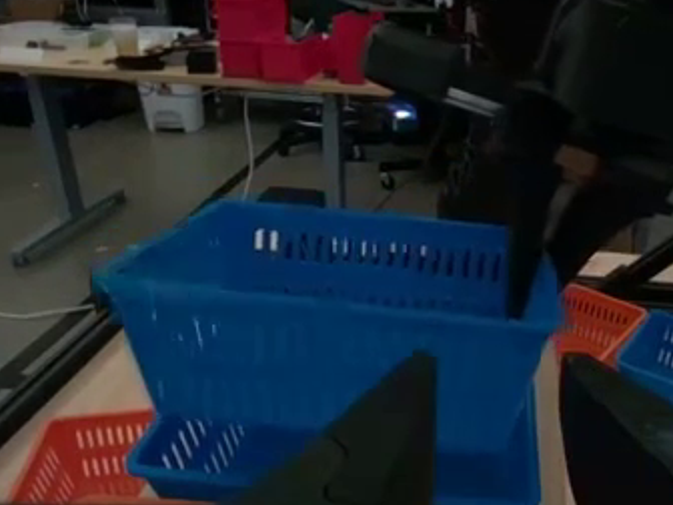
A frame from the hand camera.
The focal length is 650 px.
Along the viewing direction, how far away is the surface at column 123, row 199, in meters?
3.454 m
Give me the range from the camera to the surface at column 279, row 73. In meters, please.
2.208 m
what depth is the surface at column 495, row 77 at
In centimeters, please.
24.0 cm
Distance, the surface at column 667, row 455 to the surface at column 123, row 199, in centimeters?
356.6 cm
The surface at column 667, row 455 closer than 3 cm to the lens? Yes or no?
No
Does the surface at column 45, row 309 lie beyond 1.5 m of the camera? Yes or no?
Yes
